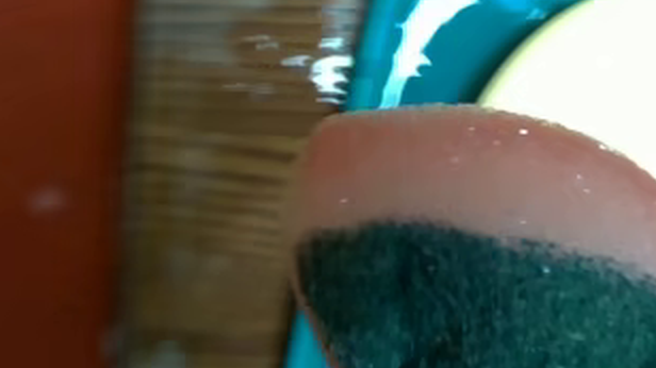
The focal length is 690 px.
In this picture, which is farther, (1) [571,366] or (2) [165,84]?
(2) [165,84]

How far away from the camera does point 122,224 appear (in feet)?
0.827

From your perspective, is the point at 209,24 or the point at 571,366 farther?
the point at 209,24

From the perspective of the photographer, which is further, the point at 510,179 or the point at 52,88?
the point at 52,88

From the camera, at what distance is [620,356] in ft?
0.218

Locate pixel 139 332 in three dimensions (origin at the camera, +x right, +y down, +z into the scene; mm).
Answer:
(-64, 52, 259)

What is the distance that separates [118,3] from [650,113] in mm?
199

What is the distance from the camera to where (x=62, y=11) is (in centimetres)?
23.6

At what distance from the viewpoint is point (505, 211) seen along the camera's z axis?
0.225ft

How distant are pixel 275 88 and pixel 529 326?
195 mm

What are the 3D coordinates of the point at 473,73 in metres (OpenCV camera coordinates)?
(0.055, -0.041, 0.253)

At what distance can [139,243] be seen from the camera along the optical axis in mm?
254

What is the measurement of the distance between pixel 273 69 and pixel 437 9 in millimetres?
62

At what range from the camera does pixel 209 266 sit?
258mm

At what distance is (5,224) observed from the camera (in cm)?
24.6

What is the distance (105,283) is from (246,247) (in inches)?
1.87

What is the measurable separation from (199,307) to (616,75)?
180mm

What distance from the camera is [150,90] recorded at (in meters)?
0.246

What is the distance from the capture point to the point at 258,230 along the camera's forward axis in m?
0.258

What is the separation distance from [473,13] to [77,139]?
14.2 centimetres

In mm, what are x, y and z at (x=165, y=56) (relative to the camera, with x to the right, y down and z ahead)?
(-53, -43, 245)
